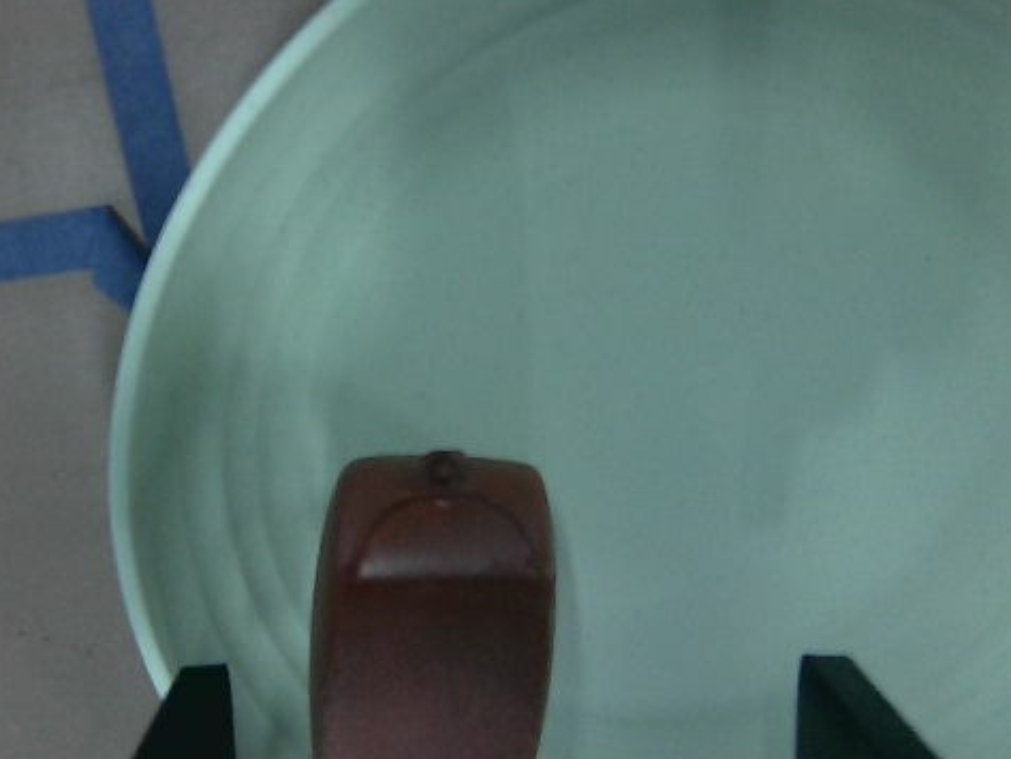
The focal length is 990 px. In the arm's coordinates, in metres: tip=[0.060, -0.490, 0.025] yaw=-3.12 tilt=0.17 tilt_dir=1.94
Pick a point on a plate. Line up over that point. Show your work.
Plate: at (678, 187)
Where the gripper would land: (508, 695)
Offset right in the picture ≈ 0.032 m
Offset up in the picture ≈ 0.078 m
Picture right, in the arm's axes = (cos(yaw), sin(yaw)) = (cos(-3.12), sin(-3.12)) = (-1.000, -0.022)
Picture up, in the arm's axes = (-sin(yaw), cos(yaw)) = (0.022, -1.000)
Move = offset right × picture right + offset up × picture up = 0.032 × (-1.000, -0.022) + 0.078 × (0.022, -1.000) = (-0.030, -0.079) m
Goal = tip + move = (0.060, -0.490) + (-0.030, -0.079) = (0.030, -0.569) m
Length of the move = √((-0.030)² + (-0.079)²) = 0.085 m
Lined up before the move (within 0.02 m)? 0.085 ≥ 0.02, so no
